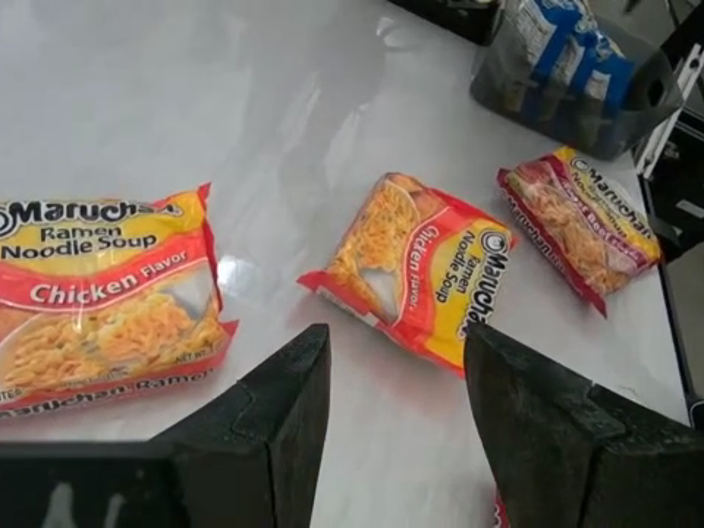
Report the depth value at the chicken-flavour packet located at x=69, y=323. approximately 21.3 cm
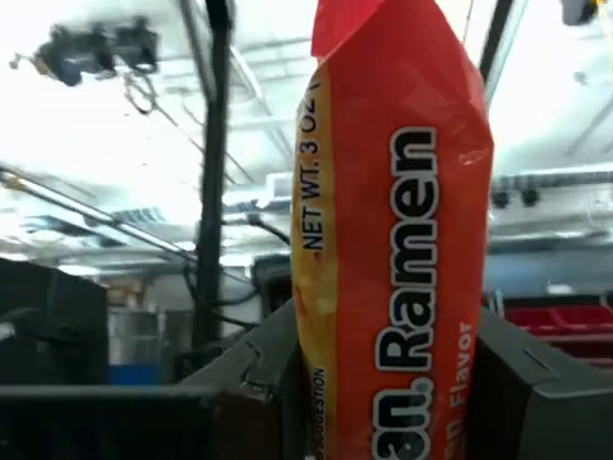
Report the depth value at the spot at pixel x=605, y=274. approximately 447.0 cm
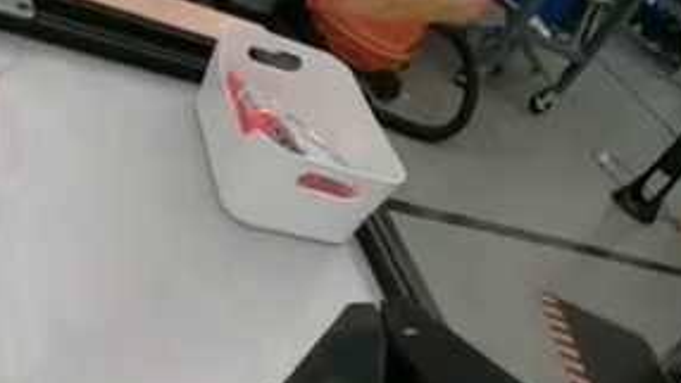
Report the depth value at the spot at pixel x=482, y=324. approximately 231.7 cm
